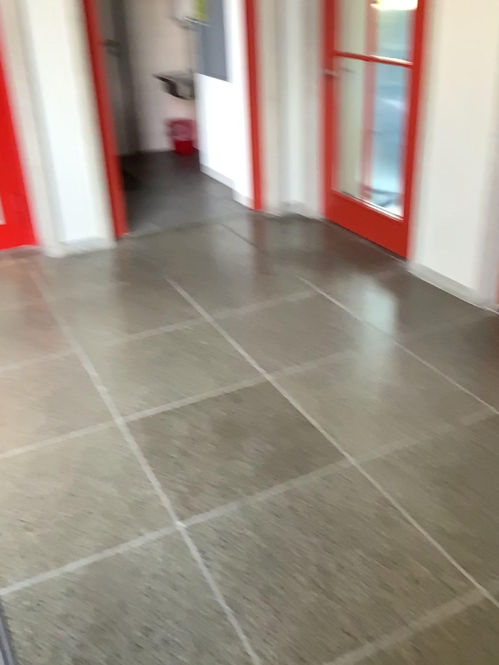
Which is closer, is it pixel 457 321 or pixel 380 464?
pixel 380 464

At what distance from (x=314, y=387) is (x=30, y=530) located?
1.28m

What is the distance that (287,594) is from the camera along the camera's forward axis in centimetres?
206

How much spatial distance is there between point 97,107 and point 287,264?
4.99 feet

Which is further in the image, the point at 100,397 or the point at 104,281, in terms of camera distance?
the point at 104,281

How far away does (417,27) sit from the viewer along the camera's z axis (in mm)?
3774

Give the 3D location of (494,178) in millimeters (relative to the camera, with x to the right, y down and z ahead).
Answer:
(1183, -748, 3394)

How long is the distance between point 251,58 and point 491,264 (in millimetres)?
2298

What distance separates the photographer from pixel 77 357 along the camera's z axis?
3.38m

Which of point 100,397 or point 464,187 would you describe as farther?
point 464,187

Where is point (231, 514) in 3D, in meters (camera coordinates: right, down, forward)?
(-0.06, 0.61, 2.38)

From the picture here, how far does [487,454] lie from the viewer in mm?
2593

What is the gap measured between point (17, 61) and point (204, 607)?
11.2 feet

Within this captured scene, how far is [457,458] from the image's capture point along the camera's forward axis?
2.59 metres

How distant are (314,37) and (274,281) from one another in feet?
5.69

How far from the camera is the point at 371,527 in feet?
7.51

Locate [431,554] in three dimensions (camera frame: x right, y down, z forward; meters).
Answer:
(0.56, 0.68, 2.17)

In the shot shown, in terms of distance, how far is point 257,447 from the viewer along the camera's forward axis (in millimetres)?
2694

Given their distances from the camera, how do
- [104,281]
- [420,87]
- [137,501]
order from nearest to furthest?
[137,501] < [420,87] < [104,281]

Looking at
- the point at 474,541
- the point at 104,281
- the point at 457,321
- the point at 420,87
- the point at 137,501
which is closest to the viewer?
the point at 474,541

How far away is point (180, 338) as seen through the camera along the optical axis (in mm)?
3515

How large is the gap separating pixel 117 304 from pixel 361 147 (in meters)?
2.02

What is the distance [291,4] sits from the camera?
463 cm
